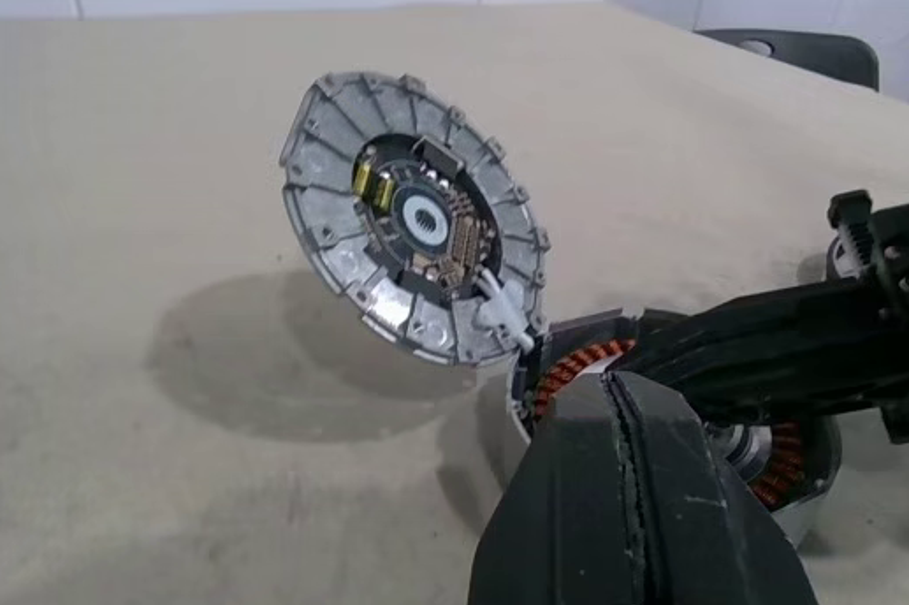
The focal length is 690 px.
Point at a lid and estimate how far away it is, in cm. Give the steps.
Pixel: (412, 220)
Edge pixels: (335, 74), (491, 362)
Apparent size = √((491 - 335)² + (362 - 74)²) = 328 px
Physical size ≈ 8.9 cm
Depth = focal length · physical size / apparent size = 690 · 8.9 / 328 = 18.7 cm
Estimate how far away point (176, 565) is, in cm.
15.7
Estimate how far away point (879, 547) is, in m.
0.190
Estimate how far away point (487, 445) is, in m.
0.204
